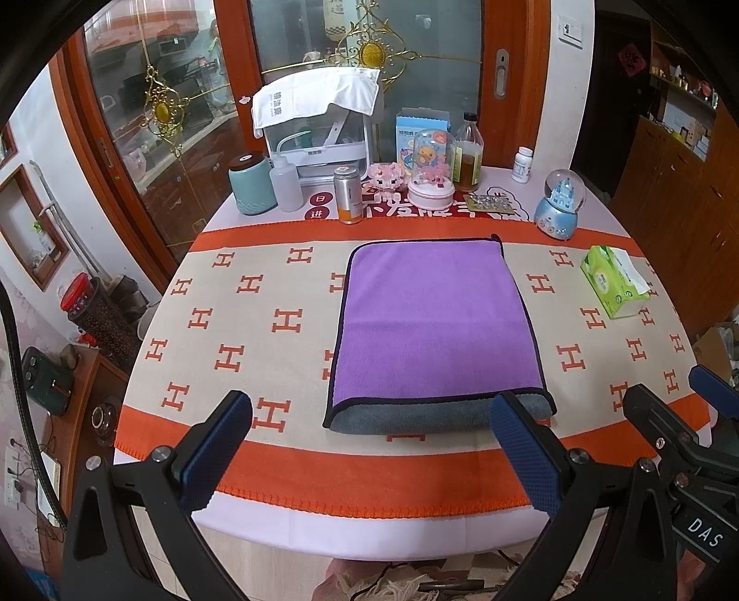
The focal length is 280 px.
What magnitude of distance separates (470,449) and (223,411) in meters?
0.30

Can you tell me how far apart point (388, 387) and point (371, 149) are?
545 mm

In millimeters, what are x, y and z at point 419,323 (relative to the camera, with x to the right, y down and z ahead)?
(74, 14, 404)

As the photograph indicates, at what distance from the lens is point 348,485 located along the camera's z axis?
0.28 metres

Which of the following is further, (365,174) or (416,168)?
(365,174)

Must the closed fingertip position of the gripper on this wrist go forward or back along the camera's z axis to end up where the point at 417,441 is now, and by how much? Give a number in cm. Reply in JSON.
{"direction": "forward", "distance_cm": 18.0}

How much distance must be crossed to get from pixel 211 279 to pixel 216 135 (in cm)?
62.4

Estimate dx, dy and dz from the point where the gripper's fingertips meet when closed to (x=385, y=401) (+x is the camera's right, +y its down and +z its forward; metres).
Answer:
(0.021, 0.070, 0.200)

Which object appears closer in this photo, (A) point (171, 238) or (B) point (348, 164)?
(B) point (348, 164)

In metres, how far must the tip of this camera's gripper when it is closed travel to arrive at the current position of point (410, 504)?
0.23

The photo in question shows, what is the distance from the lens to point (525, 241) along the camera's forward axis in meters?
0.51

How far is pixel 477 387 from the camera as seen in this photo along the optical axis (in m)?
0.34

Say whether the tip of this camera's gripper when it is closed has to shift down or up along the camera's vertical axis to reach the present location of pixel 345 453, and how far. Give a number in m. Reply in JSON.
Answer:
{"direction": "down", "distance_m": 0.130}

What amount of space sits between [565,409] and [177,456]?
42.1 cm

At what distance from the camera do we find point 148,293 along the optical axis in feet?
4.01

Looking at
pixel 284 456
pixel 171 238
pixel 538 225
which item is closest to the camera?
pixel 284 456

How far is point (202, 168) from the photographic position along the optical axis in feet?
2.69

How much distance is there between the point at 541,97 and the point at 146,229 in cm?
157.6

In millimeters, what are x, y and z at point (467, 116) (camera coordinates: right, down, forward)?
(217, -431, 484)

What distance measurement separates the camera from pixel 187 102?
58.7cm

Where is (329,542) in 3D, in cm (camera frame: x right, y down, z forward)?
(-4.4, 25.7, 24.2)

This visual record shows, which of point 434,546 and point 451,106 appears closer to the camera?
point 434,546

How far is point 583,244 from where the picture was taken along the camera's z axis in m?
0.50

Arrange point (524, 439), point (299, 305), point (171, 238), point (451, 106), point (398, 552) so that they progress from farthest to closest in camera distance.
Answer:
1. point (171, 238)
2. point (451, 106)
3. point (299, 305)
4. point (398, 552)
5. point (524, 439)

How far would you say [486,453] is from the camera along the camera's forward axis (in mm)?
291

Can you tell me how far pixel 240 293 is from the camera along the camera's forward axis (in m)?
0.47

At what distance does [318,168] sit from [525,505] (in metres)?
0.80
